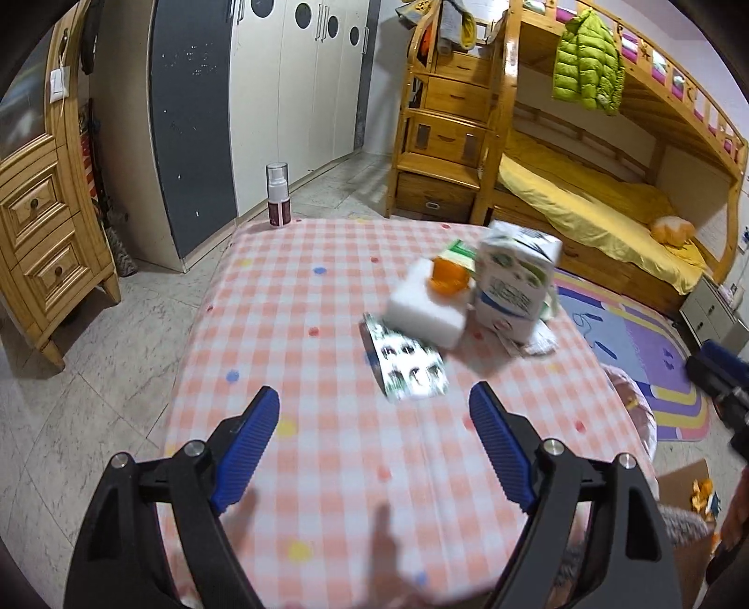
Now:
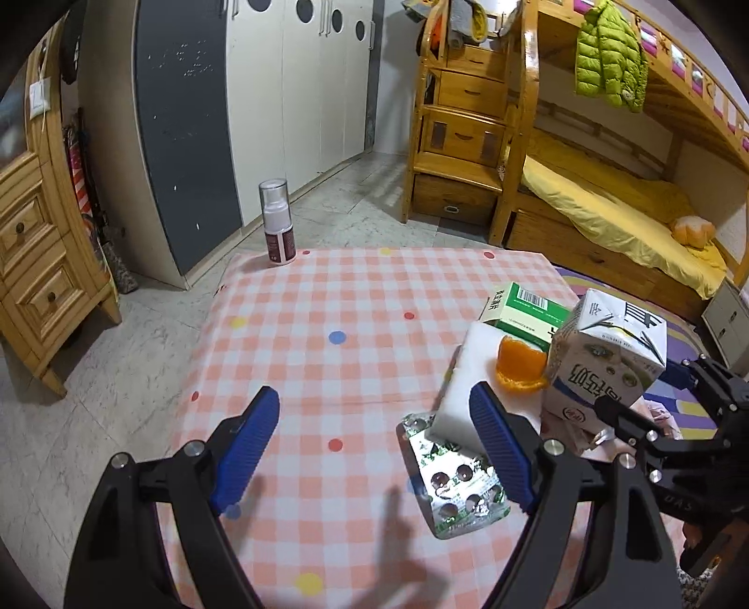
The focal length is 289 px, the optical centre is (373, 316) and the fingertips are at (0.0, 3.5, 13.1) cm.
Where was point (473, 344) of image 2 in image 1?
[415, 270]
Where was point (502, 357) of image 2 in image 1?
[434, 271]
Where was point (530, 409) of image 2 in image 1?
[457, 307]
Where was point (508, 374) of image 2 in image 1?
[437, 280]
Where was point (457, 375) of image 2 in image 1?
[402, 283]
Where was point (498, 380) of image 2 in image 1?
[431, 285]
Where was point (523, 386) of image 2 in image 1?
[448, 287]
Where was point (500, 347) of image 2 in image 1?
[433, 265]
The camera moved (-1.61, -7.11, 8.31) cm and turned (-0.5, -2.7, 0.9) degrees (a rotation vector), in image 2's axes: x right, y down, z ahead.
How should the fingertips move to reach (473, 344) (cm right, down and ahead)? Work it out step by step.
Same point in image 1: (415, 270)
Lens distortion: small
With the camera's turn undone = (415, 270) rotated by (0.5, 2.7, -0.9) degrees = (428, 266)
Disparity in y = 266 - 344 = -78 px
Pixels from centre = 266 - 316 = -50 px
Depth = (focal length * move down - pixels from centre * move ahead) / disparity = (289 * (-7.11) - (-50) * 8.31) / (-78) = (-2054.79 - (-415.5)) / (-78) = -1639.29 / (-78) = 21.0 cm
Right of the camera: about 7.5 cm
Down from the camera: about 2.1 cm
From the fingertips = (right, down, depth) - fingertips = (7.5, 2.1, 21.0) - (0.0, 3.5, 13.1) = (7.5, -1.4, 7.9) cm
If I closed now, would that point be between the fingertips? no
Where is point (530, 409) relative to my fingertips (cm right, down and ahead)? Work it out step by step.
Same point in image 1: (457, 307)
Lens distortion: too large to triangulate
Estimated depth: about 16.1 cm
Right of the camera: about 10.2 cm
Down from the camera: about 6.0 cm
From the fingertips = (right, down, depth) - fingertips = (10.2, 6.0, 16.1) - (0.0, 3.5, 13.1) = (10.2, 2.5, 3.0) cm
If I closed now, would that point be between the fingertips? no
